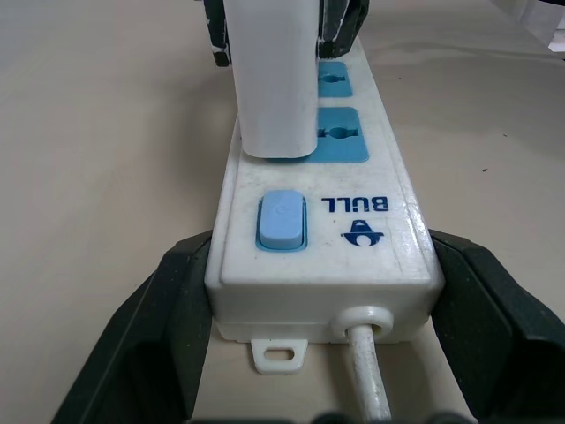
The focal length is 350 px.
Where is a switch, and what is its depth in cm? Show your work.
Pixel: (280, 222)
Opposite edges: (259, 220), (305, 220)
Size in the image = 305 - 259 = 46 px
Physical size ≈ 1.1 cm
Distance from the camera = focal length · physical size / size in the image = 350 · 1.1 / 46 = 8.4 cm
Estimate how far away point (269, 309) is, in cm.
8.9
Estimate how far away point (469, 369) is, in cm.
7.2
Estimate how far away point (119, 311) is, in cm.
6.7
